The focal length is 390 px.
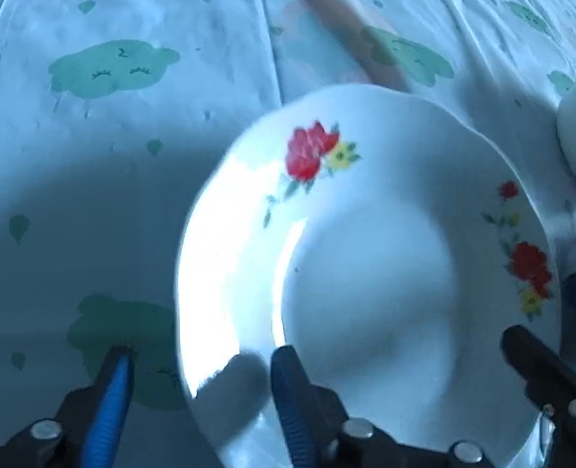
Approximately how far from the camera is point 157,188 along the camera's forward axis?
16.6 centimetres

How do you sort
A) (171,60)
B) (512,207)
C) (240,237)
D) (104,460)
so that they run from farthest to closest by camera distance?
(171,60)
(512,207)
(240,237)
(104,460)

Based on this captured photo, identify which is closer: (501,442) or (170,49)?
(501,442)

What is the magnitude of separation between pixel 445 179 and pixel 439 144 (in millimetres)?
16

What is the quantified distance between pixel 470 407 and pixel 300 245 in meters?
0.110

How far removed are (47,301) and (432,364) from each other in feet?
0.573

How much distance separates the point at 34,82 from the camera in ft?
0.550

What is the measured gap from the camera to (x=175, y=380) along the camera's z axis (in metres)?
0.147

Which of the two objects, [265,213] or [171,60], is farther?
[171,60]

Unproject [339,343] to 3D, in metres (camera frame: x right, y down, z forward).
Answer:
(0.022, 0.043, 0.148)

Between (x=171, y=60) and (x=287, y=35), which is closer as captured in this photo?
(x=171, y=60)

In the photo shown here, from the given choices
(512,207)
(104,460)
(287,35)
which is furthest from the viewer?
(287,35)

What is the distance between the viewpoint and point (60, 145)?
0.530 ft

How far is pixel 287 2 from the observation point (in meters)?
0.218

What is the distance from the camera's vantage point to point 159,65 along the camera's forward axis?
0.606ft

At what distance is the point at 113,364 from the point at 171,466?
0.247 ft

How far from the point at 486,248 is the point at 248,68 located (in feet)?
0.501

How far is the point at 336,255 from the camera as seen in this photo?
15.5cm

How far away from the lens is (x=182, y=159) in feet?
0.567

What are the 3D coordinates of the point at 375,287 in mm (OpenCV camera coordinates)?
(37, 21, 157)

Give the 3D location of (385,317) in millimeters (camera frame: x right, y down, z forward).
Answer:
(42, 34, 156)

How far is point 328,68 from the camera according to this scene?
0.207m

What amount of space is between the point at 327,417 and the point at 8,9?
29.7cm
